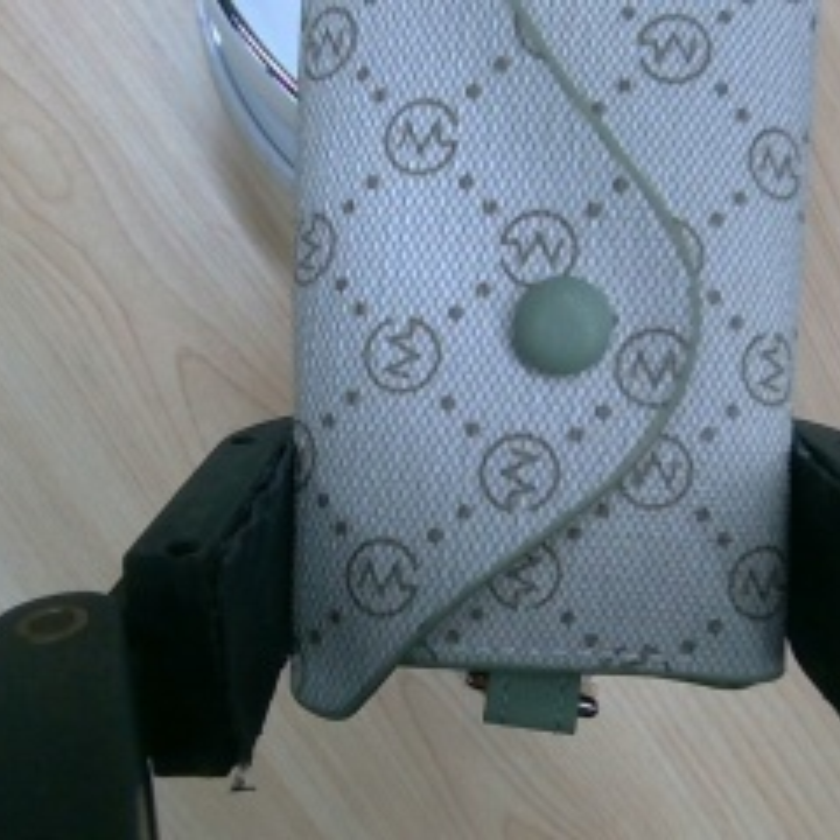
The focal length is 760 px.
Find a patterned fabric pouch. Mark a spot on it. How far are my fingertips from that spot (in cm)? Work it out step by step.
Where the fingertips would meet: pixel (527, 463), depth ≈ 11.2 cm
Patterned fabric pouch: pixel (551, 351), depth ≈ 8.1 cm
Ahead = object depth - fingertip depth = 8.1 - 11.2 = -3.1 cm
Right of the fingertips ≈ 0.0 cm
Down from the fingertips ≈ -1.4 cm
Distance = √(ahead² + right² + down²) = √((-3.1)² + 0.0² + (-1.4)²) = 3.4 cm
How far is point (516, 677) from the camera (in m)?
0.087
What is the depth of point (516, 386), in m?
0.082
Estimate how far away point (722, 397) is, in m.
0.082
